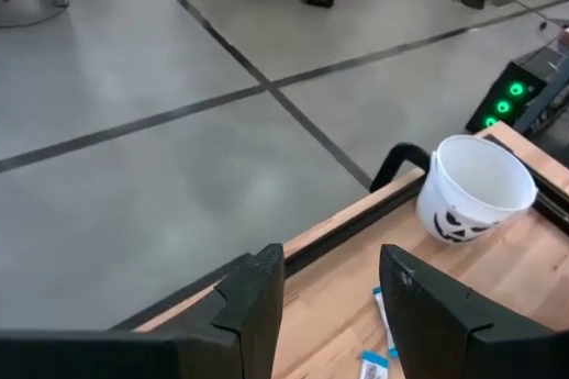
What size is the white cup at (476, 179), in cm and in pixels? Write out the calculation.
Actual size ~ 16.7 cm
Opposite edges: (418, 211), (516, 158)
Size in pixels = sqrt((516 - 418)**2 + (211 - 158)**2) = 111 px
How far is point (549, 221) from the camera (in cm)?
63.9
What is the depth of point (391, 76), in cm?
254.0
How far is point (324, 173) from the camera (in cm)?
182.3
